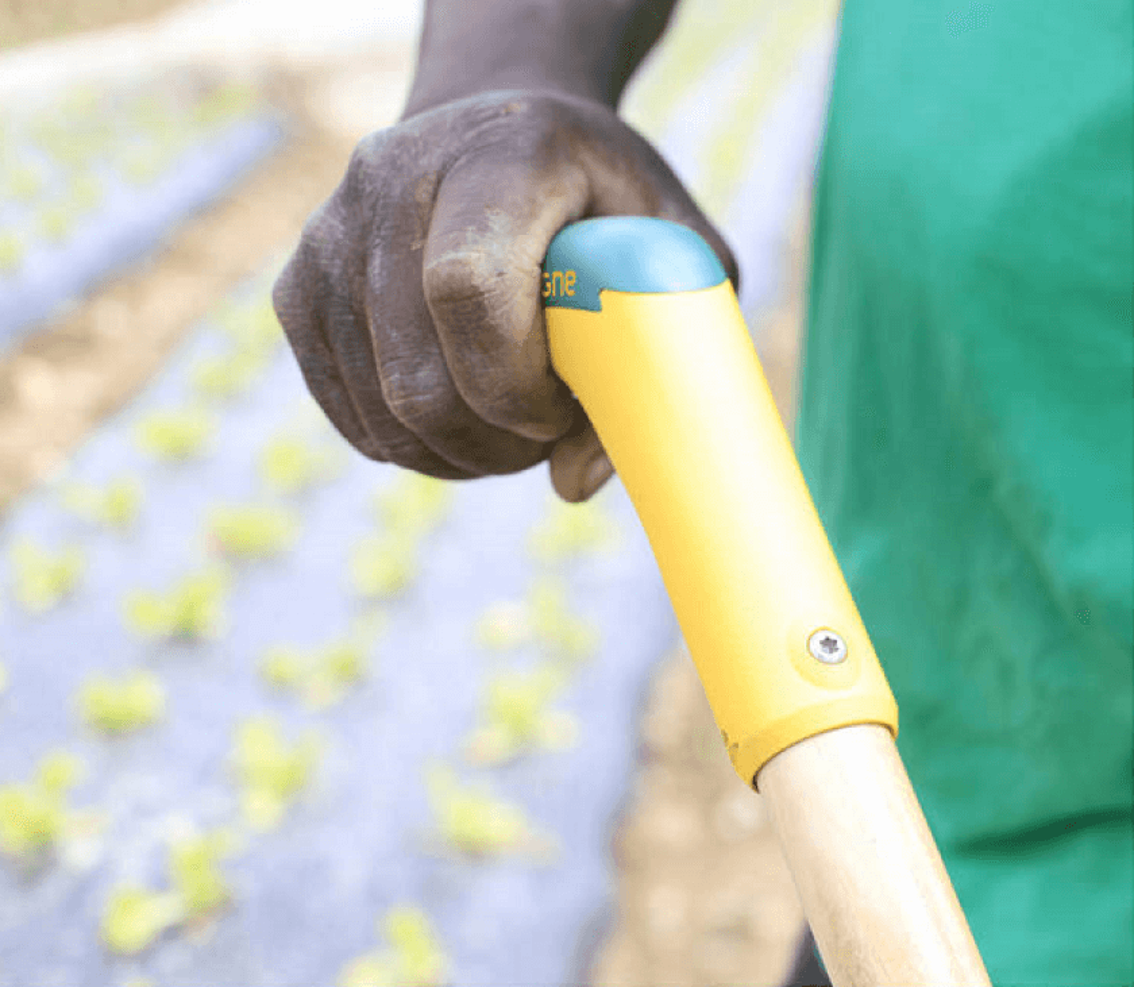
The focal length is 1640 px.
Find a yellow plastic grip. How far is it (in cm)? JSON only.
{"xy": [722, 516], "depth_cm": 35.0}
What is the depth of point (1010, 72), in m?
0.393
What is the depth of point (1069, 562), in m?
0.369
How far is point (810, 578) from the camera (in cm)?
34.4
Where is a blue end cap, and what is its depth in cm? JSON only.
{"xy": [625, 261], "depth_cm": 36.6}
